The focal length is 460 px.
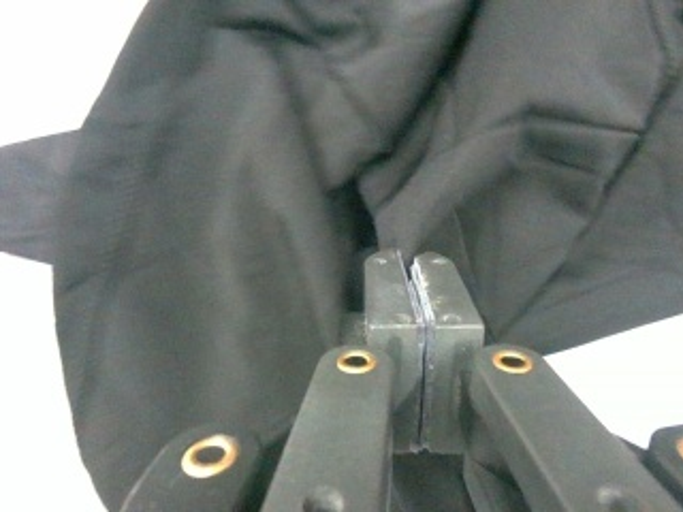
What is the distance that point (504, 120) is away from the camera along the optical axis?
0.156 meters

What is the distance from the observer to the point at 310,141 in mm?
171

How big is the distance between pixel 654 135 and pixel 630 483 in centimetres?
15.6

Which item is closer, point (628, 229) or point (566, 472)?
point (566, 472)

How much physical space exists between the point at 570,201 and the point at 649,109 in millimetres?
50

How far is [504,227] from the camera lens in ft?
0.500

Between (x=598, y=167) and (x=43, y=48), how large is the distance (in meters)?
0.239

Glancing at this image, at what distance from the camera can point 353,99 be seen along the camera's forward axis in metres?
0.170

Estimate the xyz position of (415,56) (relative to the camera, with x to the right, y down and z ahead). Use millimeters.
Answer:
(27, -72, 166)

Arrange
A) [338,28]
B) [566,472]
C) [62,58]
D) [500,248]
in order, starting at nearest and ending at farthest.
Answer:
[566,472] < [500,248] < [338,28] < [62,58]

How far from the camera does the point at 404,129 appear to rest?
16.9cm

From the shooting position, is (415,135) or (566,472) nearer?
(566,472)

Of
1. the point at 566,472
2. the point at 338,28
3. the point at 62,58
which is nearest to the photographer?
the point at 566,472

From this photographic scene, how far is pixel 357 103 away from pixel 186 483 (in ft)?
0.473

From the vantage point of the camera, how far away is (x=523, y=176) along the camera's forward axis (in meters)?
0.157

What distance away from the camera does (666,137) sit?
160 mm

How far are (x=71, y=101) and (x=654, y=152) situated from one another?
0.762 ft

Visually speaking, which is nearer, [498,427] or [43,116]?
[498,427]

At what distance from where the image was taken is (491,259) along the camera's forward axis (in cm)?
15.0

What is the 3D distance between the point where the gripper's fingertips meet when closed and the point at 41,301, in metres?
0.145

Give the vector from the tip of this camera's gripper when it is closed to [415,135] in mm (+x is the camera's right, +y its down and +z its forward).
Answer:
(12, -52, 57)

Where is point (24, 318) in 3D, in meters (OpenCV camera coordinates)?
(-0.118, 0.023, 0.178)

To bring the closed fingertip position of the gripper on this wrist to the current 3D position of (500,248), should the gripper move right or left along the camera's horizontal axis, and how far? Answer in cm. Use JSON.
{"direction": "right", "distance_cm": 3.7}

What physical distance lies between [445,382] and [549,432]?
0.091 feet

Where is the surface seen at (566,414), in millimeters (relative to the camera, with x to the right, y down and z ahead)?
(30, 21, 59)

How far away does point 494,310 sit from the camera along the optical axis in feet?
0.481

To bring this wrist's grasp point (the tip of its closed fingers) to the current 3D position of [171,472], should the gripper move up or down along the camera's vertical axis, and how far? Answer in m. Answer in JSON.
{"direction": "down", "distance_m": 0.017}
